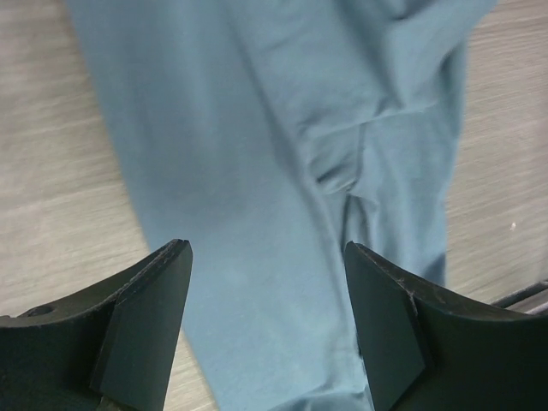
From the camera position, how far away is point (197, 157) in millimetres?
196

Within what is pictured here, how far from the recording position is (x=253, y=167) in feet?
0.687

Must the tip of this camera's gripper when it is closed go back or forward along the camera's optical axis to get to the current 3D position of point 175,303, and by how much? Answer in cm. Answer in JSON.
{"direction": "back", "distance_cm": 2.4}

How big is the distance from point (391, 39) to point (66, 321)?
0.755 feet

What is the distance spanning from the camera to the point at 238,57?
7.35 inches

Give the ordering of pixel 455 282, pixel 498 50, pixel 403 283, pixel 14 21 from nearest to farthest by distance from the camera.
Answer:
1. pixel 403 283
2. pixel 14 21
3. pixel 498 50
4. pixel 455 282

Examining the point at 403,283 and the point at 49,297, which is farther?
the point at 49,297

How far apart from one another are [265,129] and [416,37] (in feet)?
0.393

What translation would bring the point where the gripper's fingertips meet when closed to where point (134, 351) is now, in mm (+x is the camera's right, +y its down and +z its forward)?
(-34, 20, -61)

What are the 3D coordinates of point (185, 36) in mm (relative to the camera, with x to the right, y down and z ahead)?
(-47, -89, 175)

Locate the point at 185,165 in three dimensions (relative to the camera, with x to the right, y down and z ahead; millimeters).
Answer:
(-52, -24, 196)

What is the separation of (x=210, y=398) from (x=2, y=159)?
22.3cm

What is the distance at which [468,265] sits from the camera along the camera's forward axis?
0.335 metres

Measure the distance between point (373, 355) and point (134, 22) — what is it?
0.181 m

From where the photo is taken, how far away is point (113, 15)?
16.1 centimetres

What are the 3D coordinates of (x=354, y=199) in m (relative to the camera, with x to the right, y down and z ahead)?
(0.057, -0.005, 0.240)

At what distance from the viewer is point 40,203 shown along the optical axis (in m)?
0.177

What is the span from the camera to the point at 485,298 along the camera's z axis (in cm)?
36.7

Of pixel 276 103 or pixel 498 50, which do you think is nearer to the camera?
pixel 276 103

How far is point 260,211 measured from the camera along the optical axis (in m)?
0.221

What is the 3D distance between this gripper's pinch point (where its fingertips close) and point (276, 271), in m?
0.097

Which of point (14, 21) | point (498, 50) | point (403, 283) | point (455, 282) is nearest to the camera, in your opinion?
point (403, 283)

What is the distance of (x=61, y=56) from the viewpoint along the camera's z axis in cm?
15.9

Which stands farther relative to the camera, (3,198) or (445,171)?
(445,171)

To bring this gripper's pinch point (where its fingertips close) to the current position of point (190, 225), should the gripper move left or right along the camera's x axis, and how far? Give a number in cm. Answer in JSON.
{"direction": "left", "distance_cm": 4.9}

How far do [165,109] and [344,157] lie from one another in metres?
0.117

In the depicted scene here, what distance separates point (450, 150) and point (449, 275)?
13.4cm
